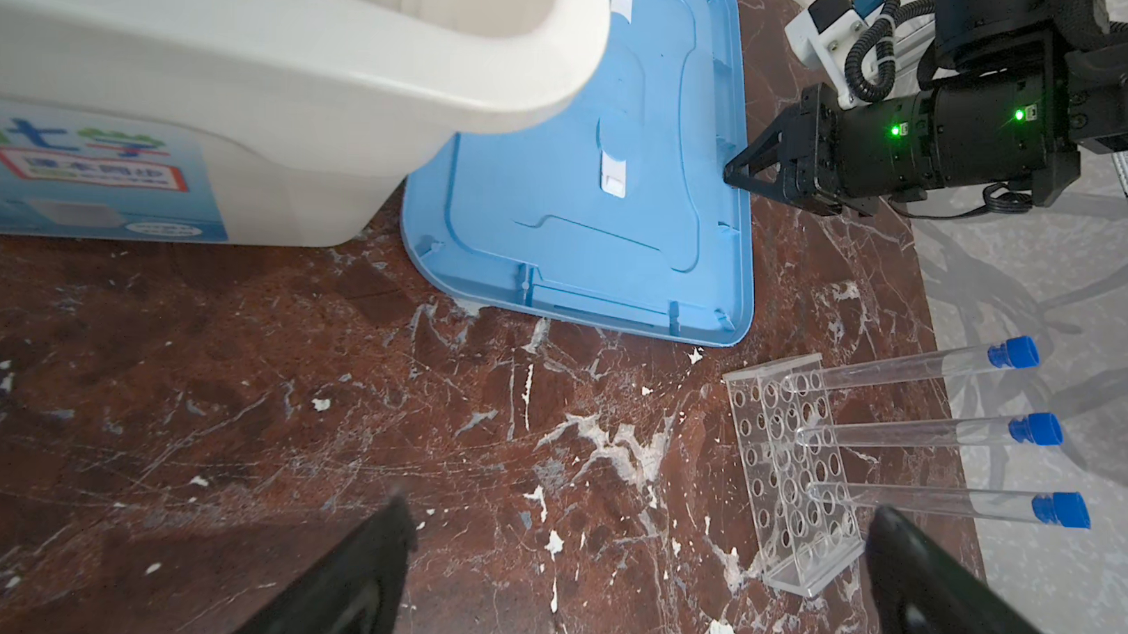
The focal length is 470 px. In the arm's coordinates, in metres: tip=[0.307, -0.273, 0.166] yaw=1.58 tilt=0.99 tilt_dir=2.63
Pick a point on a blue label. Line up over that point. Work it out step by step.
Blue label: at (78, 163)
Spot straight below the gripper: (419, 491)
Error right in the picture ≈ -0.106 m
Error up in the picture ≈ 0.072 m
Picture right, in the arm's axes = (cos(yaw), sin(yaw)) = (cos(1.58), sin(1.58)) = (-0.009, 1.000)
Picture up, in the arm's axes = (-sin(yaw), cos(yaw)) = (-1.000, -0.009)
Move = error right × picture right + error up × picture up = -0.106 × (-0.009, 1.000) + 0.072 × (-1.000, -0.009) = (-0.071, -0.107) m
Target = tip + move = (0.307, -0.273) + (-0.071, -0.107) = (0.236, -0.380) m
Length of the move = √((-0.071)² + (-0.107)²) = 0.128 m
Lined up before the move (within 0.02 m)? 0.128 ≥ 0.02, so no
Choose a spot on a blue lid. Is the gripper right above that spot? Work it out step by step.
Blue lid: at (598, 163)
Spot straight below the gripper: (419, 491)
Error right in the picture ≈ 0.083 m
Error up in the picture ≈ 0.182 m
Picture right, in the arm's axes = (cos(yaw), sin(yaw)) = (cos(1.58), sin(1.58)) = (-0.009, 1.000)
Picture up, in the arm's axes = (-sin(yaw), cos(yaw)) = (-1.000, -0.009)
Move = error right × picture right + error up × picture up = 0.083 × (-0.009, 1.000) + 0.182 × (-1.000, -0.009) = (-0.183, 0.081) m
Target = tip + move = (0.307, -0.273) + (-0.183, 0.081) = (0.124, -0.192) m
Length of the move = √((-0.183)² + 0.081²) = 0.200 m
Lined up (within 0.02 m)? 0.200 ≥ 0.02, so no
